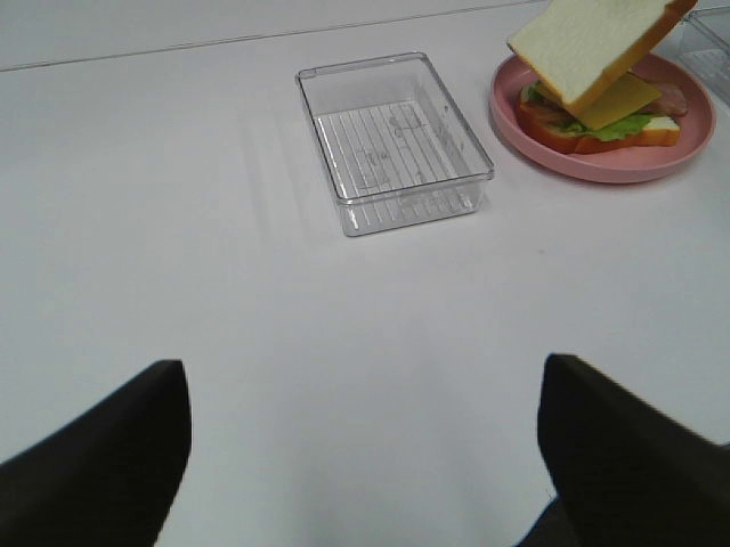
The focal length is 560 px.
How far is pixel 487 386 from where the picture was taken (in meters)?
0.39

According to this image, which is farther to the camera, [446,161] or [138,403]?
[446,161]

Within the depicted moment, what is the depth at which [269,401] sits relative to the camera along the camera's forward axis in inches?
14.90

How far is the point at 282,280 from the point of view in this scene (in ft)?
1.46

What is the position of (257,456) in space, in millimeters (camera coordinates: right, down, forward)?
(-66, 131, 355)

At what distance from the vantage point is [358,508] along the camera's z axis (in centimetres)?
33.5

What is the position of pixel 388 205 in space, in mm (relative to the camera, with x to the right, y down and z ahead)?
(21, -35, 460)

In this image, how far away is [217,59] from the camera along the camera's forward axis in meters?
0.65

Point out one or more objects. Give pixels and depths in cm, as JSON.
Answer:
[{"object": "plate", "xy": [517, 132], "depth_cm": 52.7}]

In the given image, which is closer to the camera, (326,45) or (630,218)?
(630,218)

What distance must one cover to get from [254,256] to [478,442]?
0.22m

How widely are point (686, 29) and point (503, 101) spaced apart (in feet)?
0.82

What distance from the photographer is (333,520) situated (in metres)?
0.33

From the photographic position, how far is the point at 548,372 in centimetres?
11.6

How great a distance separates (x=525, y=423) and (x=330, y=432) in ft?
0.42

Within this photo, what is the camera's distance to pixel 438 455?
1.164ft

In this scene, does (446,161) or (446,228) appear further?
(446,161)

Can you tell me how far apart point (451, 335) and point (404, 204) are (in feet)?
0.39
